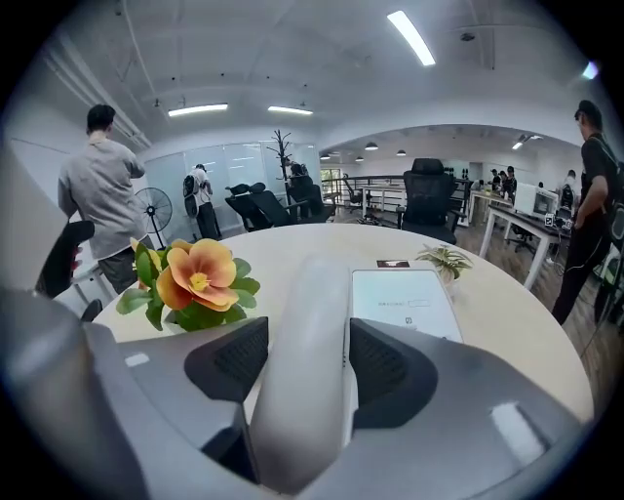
[request] Give the pixel coordinates of the tiny green plant.
[reply] (444, 259)
[request] What distance is the point at (313, 125) from the camera at? Give it in m. A rough figure will do.
[reply] Around 4.3 m.
